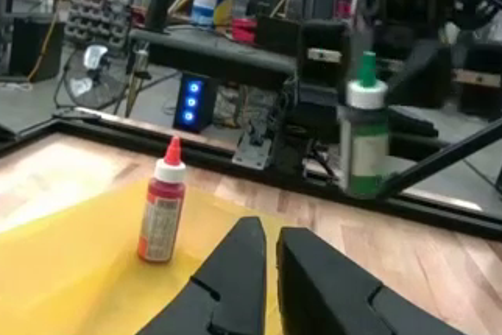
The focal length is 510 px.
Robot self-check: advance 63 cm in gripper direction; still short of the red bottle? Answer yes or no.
no
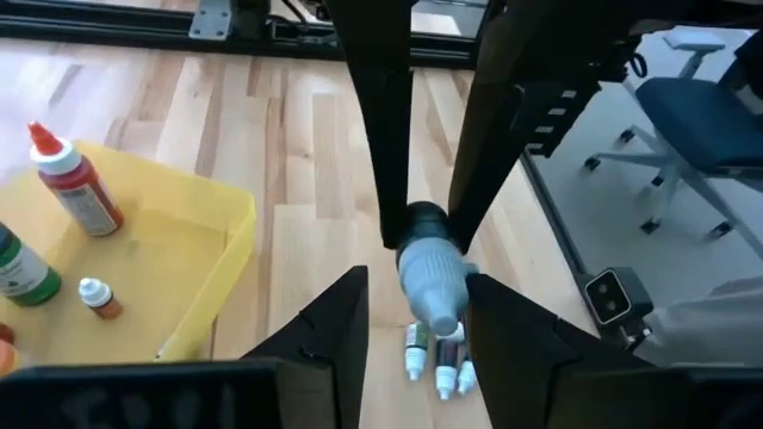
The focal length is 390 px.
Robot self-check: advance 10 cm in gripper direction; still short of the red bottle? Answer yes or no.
yes
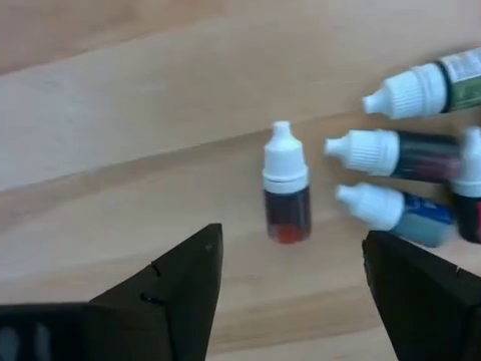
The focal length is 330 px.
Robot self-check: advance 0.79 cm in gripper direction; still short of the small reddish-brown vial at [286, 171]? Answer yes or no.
yes
